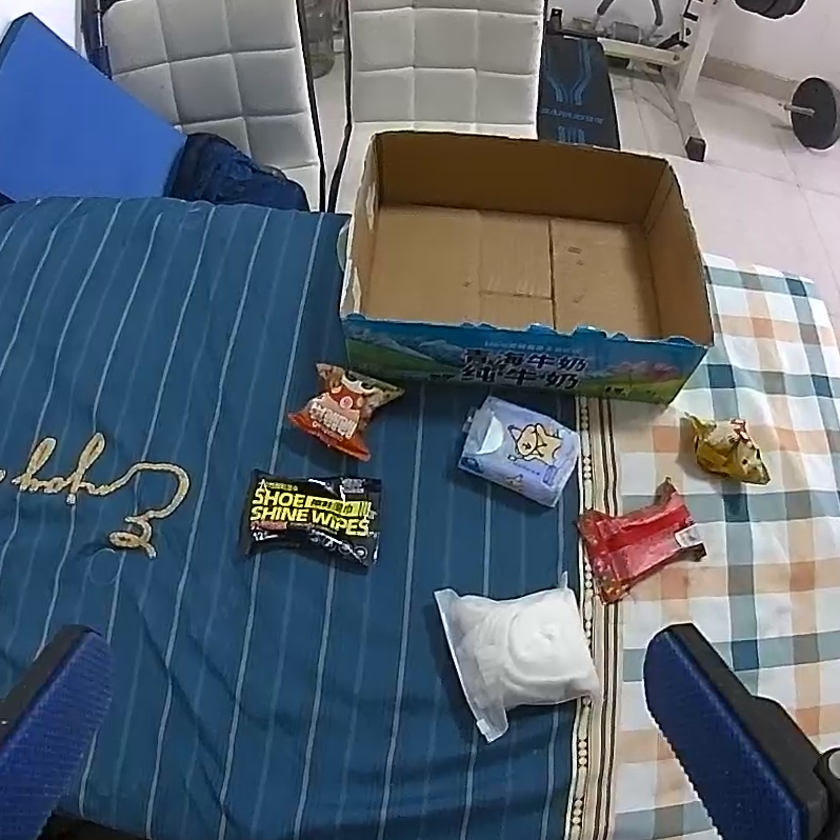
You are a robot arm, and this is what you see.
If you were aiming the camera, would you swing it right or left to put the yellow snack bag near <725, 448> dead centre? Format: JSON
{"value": "right"}
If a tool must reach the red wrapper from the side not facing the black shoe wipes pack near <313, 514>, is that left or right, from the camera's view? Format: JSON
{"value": "right"}
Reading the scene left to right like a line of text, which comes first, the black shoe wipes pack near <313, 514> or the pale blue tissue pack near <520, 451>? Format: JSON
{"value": "the black shoe wipes pack"}
